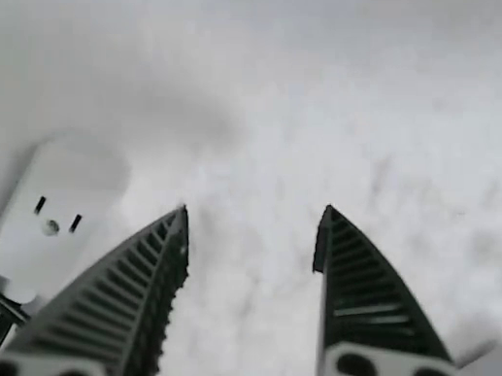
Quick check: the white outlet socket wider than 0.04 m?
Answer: no
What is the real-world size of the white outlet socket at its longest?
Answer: 0.057 m
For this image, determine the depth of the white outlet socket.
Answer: 0.135 m
